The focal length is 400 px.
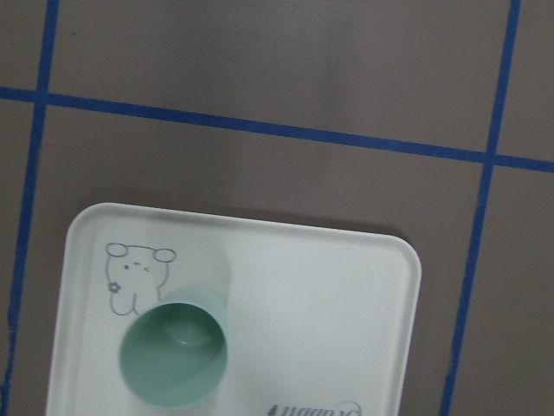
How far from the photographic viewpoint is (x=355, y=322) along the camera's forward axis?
0.368 meters

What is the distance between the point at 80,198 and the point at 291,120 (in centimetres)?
19.6

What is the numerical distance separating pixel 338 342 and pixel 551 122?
28.5 centimetres

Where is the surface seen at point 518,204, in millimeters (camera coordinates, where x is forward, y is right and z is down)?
(374, 226, -2)

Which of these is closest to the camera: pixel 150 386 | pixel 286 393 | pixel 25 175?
pixel 150 386

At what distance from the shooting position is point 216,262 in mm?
356

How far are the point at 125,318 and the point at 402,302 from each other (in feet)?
0.821

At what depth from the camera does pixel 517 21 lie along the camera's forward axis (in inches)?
14.30

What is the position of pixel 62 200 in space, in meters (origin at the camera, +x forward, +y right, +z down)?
(0.346, -0.186, -0.005)

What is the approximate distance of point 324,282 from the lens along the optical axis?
1.193 feet

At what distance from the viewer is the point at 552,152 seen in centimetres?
37.3

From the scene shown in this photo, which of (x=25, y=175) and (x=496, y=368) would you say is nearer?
(x=25, y=175)

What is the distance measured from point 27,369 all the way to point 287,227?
0.863ft

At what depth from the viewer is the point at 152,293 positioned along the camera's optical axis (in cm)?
35.4

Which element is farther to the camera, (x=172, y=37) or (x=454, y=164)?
(x=454, y=164)

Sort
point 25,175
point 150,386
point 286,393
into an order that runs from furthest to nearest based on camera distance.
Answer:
1. point 286,393
2. point 25,175
3. point 150,386

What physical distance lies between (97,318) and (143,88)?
0.205 m

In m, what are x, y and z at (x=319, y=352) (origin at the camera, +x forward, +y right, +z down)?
(0.367, 0.039, 0.134)

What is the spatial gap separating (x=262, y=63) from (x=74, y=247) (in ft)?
0.747

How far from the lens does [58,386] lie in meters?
0.351

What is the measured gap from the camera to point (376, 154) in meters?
0.362

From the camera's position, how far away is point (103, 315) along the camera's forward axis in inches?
13.83
